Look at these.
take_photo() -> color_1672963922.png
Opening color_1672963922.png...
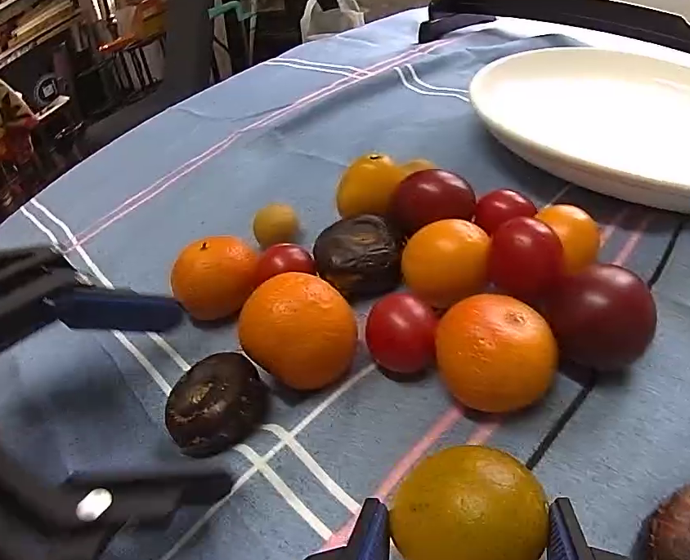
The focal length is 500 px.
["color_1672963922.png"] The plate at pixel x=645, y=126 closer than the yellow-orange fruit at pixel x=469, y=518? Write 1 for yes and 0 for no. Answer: 0
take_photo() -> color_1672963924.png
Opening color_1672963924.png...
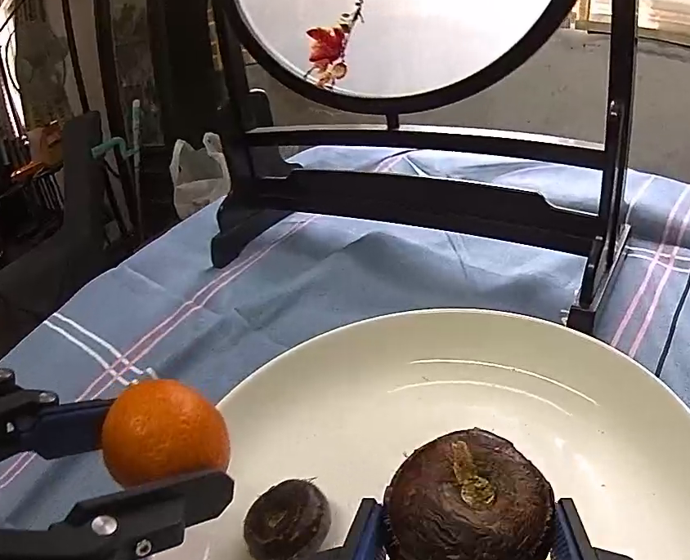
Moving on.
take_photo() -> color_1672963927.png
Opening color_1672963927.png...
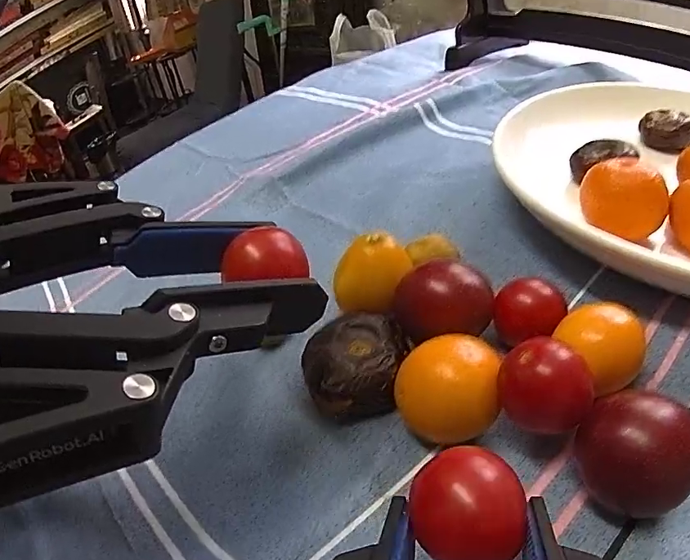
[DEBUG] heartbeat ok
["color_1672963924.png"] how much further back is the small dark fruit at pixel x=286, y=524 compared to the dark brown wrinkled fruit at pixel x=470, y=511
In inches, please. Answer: 3.7
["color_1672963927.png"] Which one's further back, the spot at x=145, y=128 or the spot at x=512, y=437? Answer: spot at x=145, y=128
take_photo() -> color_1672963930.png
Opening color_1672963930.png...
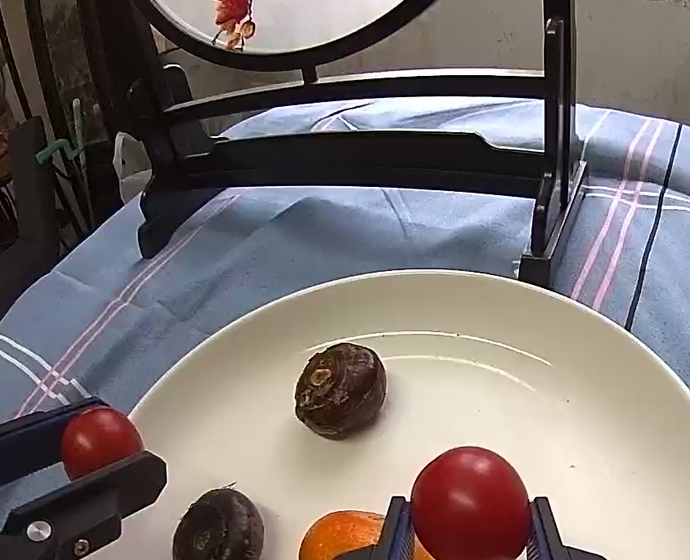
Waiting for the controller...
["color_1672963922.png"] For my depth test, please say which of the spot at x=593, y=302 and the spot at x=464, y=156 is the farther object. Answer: spot at x=464, y=156
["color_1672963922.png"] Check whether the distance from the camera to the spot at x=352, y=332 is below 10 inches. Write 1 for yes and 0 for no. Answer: 1
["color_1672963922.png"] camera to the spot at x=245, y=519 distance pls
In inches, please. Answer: 6.1
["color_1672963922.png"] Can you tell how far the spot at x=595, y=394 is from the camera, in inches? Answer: 6.5
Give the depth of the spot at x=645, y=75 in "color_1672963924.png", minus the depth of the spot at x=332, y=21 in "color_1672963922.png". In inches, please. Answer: -20.7
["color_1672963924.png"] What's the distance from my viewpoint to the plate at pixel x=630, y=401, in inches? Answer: 8.4
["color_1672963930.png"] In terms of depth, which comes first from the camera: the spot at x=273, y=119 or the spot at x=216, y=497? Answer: spot at x=216, y=497
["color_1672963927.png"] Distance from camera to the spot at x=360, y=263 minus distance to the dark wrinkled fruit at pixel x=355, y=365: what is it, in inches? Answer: 1.2
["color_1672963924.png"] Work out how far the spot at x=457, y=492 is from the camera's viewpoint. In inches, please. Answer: 4.0
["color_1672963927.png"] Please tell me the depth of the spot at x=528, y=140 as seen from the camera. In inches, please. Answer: 11.8
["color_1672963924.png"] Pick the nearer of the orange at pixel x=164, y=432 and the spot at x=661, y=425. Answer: orange at pixel x=164, y=432
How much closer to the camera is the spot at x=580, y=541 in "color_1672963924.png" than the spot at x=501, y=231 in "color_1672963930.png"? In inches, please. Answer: 9.5
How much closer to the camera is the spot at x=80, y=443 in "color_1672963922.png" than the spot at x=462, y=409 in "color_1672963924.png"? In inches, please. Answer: 2.2
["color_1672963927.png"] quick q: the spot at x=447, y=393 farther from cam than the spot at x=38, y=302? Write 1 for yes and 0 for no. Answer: 0
